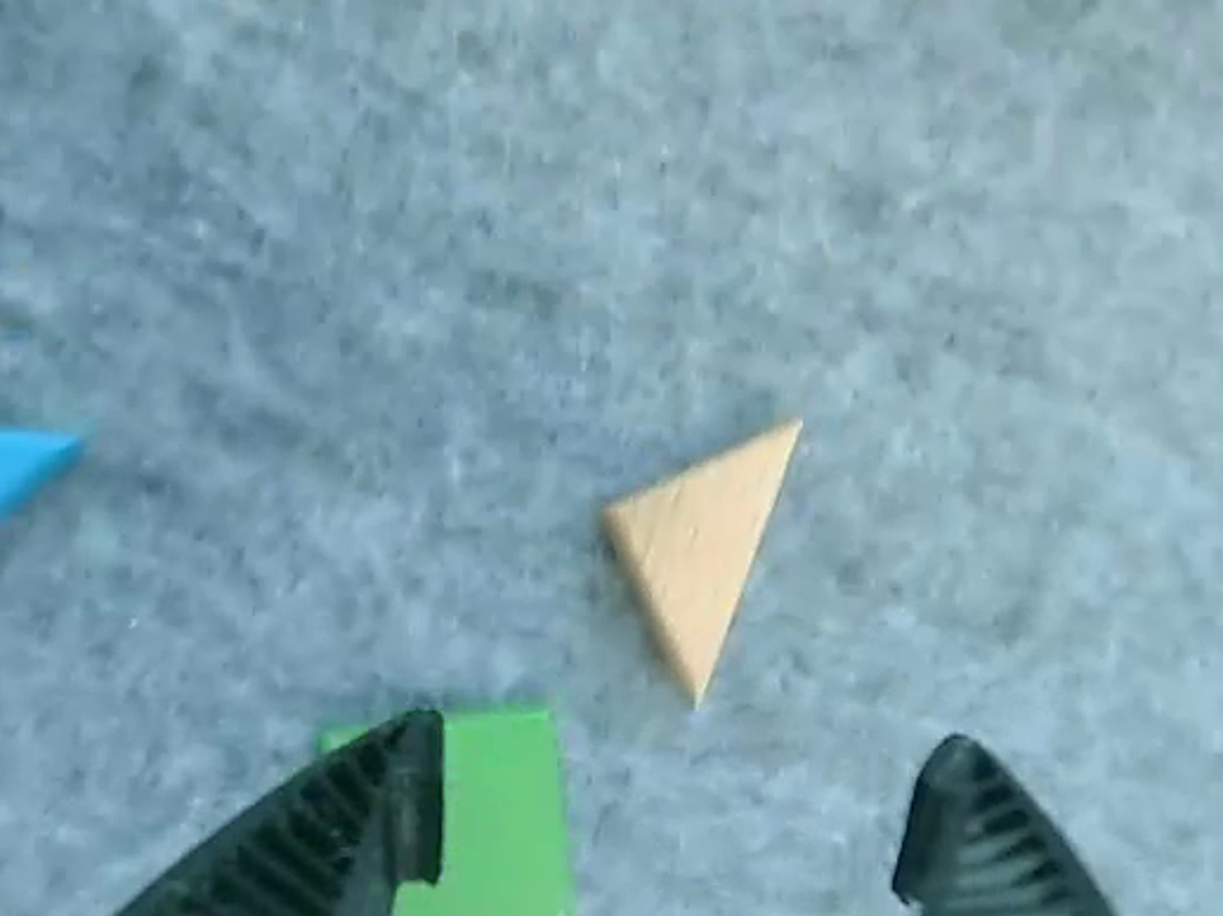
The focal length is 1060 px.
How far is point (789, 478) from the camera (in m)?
0.18
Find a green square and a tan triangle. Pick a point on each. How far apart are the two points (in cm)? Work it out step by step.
Green square: pixel (487, 862), depth ≈ 16.4 cm
Tan triangle: pixel (707, 544), depth ≈ 16.5 cm
Difference in the image plane ≈ 6.0 cm
Depth difference = 16.5 − 16.4 = 0.1 cm
Straight-line distance = √(difference in the image plane² + depth difference²) = √(6.0² + 0.1²) = 6.0 cm
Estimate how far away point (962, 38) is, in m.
0.18
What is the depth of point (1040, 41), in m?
0.18
